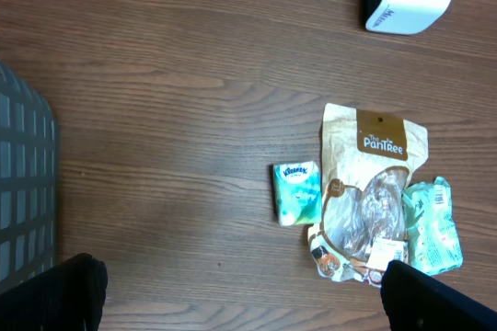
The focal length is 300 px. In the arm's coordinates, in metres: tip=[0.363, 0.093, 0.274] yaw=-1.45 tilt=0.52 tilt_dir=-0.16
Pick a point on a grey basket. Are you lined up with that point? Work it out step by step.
Grey basket: pixel (1, 128)
Where the gripper would land: (204, 203)
Gap right in the image: about -0.146 m
Gap up in the image: about 0.064 m
Image right, in the arm's axes = (cos(yaw), sin(yaw)) = (cos(-1.45), sin(-1.45)) = (0.121, -0.993)
Image up, in the arm's axes = (-sin(yaw), cos(yaw)) = (0.993, 0.121)
Move = gap right * image right + gap up * image up = -0.146 * (0.121, -0.993) + 0.064 * (0.993, 0.121) = (0.046, 0.153) m
Target = tip + move = (0.363, 0.093) + (0.046, 0.153) = (0.409, 0.246) m
Distance to move = sqrt(0.046^2 + 0.153^2) = 0.160 m
Lined up (within 0.02 m)? 0.160 >= 0.02, so no
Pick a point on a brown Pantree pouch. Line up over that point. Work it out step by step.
Brown Pantree pouch: pixel (375, 143)
Where the gripper would land: (204, 203)
Gap right in the image: about 0.214 m
Gap up in the image: about 0.077 m
Image right, in the arm's axes = (cos(yaw), sin(yaw)) = (cos(-1.45), sin(-1.45)) = (0.121, -0.993)
Image up, in the arm's axes = (-sin(yaw), cos(yaw)) = (0.993, 0.121)
Move = gap right * image right + gap up * image up = 0.214 * (0.121, -0.993) + 0.077 * (0.993, 0.121) = (0.102, -0.203) m
Target = tip + move = (0.363, 0.093) + (0.102, -0.203) = (0.465, -0.110) m
Distance to move = sqrt(0.102^2 + (-0.203)^2) = 0.227 m
Lined up before the move (within 0.02 m)? 0.227 >= 0.02, so no
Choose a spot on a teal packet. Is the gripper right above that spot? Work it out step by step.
Teal packet: pixel (433, 234)
Where the gripper would land: (204, 203)
Gap right in the image: about 0.298 m
Gap up in the image: about -0.041 m
Image right, in the arm's axes = (cos(yaw), sin(yaw)) = (cos(-1.45), sin(-1.45)) = (0.121, -0.993)
Image up, in the arm's axes = (-sin(yaw), cos(yaw)) = (0.993, 0.121)
Move = gap right * image right + gap up * image up = 0.298 * (0.121, -0.993) + (-0.041) * (0.993, 0.121) = (-0.005, -0.301) m
Target = tip + move = (0.363, 0.093) + (-0.005, -0.301) = (0.358, -0.208) m
Distance to move = sqrt((-0.005)^2 + (-0.301)^2) = 0.301 m
Lined up (within 0.02 m)? 0.301 >= 0.02, so no
